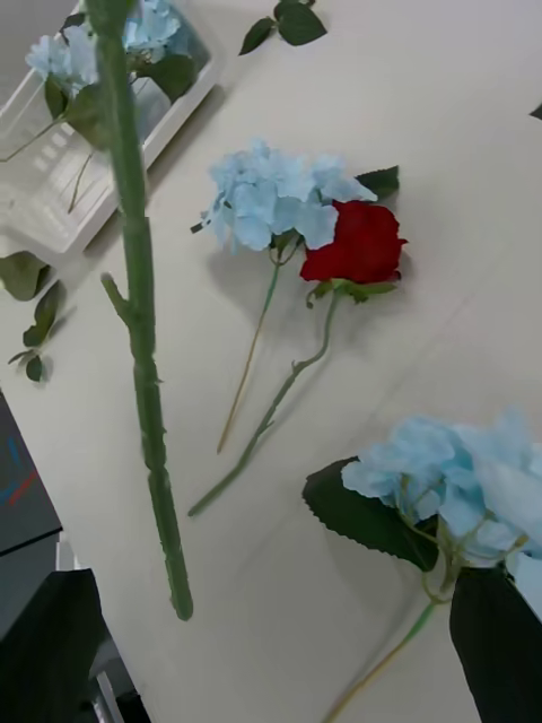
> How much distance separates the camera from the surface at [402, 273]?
The depth is 376 mm.
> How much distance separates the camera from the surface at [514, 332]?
The depth is 316 mm.
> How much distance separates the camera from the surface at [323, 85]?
The depth is 500 mm.
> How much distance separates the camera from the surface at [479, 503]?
The depth is 240 mm.
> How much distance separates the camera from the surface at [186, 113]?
The depth is 578 mm.
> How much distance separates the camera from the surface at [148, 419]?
The depth is 464 mm.
